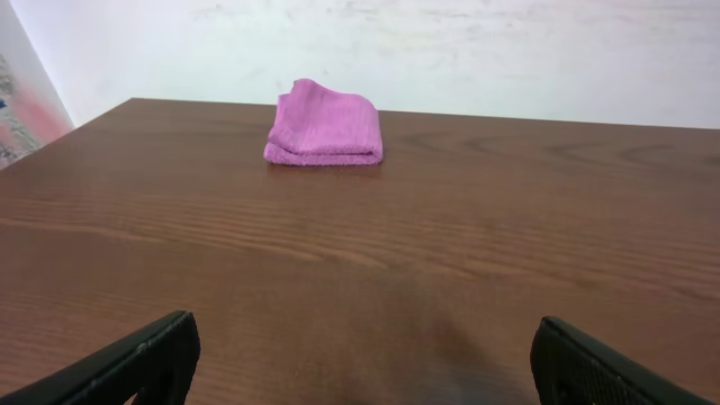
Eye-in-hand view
**How far away is the purple cloth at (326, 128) from the hand's fingertips?
[1] 42.4 cm
[2] 81.9 cm**
1

